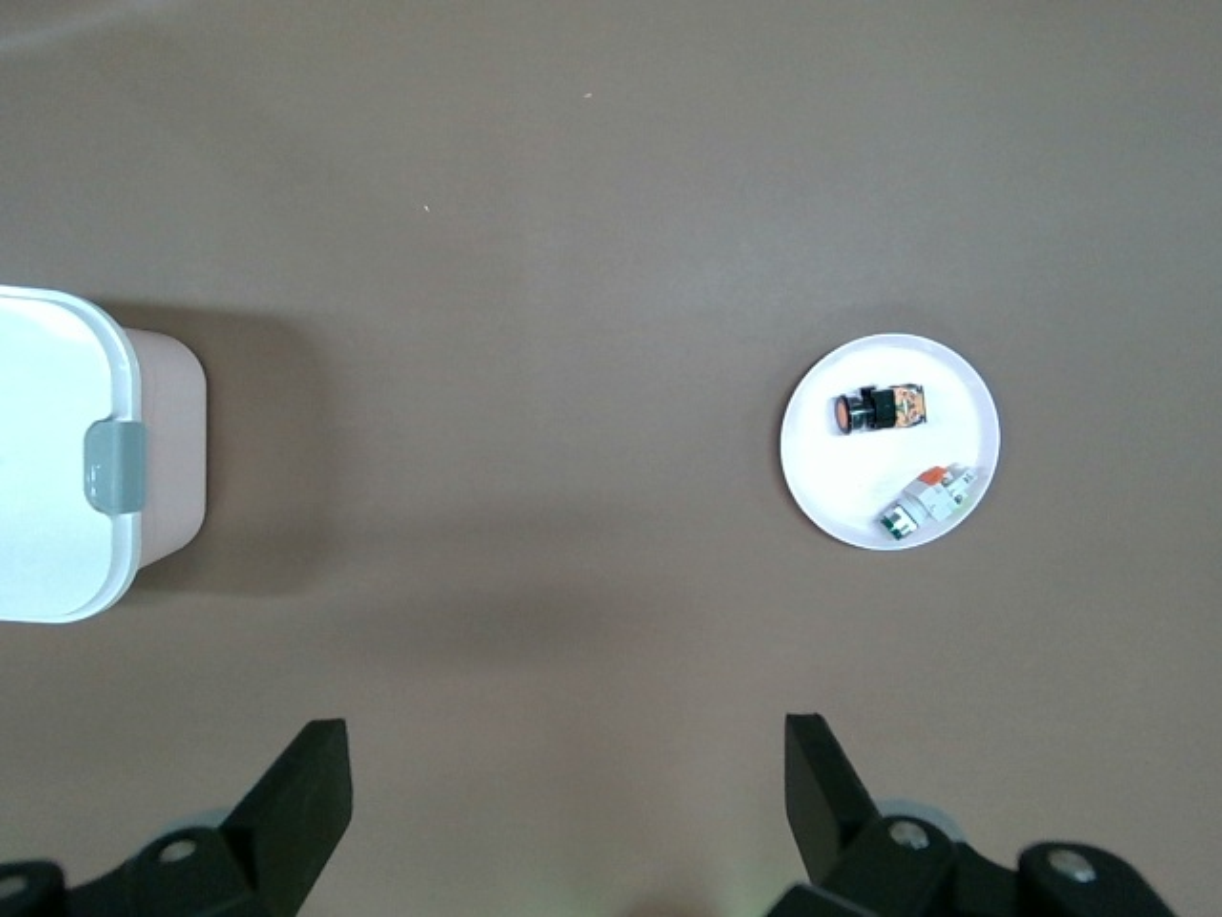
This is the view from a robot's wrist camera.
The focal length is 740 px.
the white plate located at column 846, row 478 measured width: 186 millimeters
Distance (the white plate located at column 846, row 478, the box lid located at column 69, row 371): 599 millimeters
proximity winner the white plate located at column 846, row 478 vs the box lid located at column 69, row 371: The box lid
